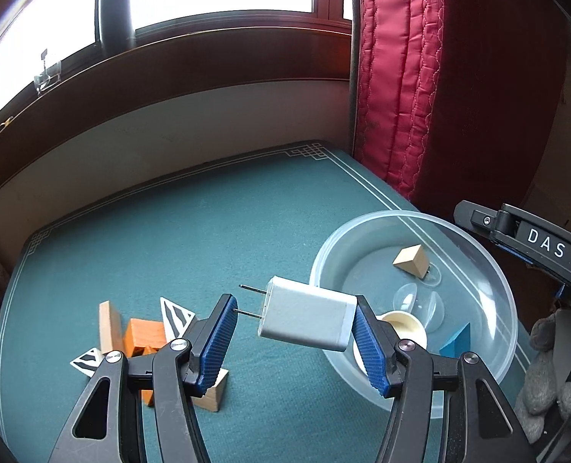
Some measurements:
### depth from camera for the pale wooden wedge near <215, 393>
5.4 inches.

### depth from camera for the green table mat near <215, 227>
11.7 inches.

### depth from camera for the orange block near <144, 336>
6.4 inches.

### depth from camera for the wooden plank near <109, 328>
6.3 inches.

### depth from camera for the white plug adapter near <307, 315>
4.0 inches.

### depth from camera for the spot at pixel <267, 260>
10.0 inches.

